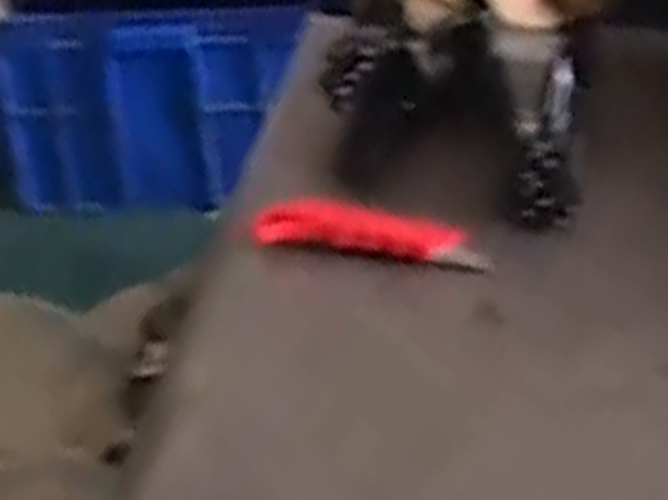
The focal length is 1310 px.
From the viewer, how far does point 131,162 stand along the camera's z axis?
2168 mm

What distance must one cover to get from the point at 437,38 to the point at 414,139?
0.290 ft

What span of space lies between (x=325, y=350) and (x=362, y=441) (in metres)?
0.060

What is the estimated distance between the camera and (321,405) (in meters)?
0.818

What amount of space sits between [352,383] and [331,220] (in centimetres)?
10.8

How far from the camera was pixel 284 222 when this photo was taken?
0.841 metres

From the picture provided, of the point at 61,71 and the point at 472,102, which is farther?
the point at 61,71

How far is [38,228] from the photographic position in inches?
73.04

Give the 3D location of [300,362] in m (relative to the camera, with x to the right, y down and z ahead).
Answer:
(-0.021, 0.071, 0.823)

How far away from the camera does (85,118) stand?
2081mm

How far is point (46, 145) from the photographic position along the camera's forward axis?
2141 mm

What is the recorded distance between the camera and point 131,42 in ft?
6.226

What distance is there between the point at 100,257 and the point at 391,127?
2.834ft

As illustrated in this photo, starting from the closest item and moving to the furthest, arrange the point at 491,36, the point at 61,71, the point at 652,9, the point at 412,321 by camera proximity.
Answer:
the point at 412,321 < the point at 491,36 < the point at 652,9 < the point at 61,71

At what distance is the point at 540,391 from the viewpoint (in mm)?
728

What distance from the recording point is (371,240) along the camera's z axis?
84.9cm

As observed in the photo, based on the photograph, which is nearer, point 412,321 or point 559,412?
point 559,412

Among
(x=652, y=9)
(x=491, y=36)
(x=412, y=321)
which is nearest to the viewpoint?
(x=412, y=321)

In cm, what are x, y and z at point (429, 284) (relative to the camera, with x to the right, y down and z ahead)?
(6.1, 2.2, 83.6)

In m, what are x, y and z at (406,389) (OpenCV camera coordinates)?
(0.043, 0.083, 0.782)

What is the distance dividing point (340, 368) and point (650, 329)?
0.339 m

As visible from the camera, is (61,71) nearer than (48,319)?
No

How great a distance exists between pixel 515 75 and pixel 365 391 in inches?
10.26
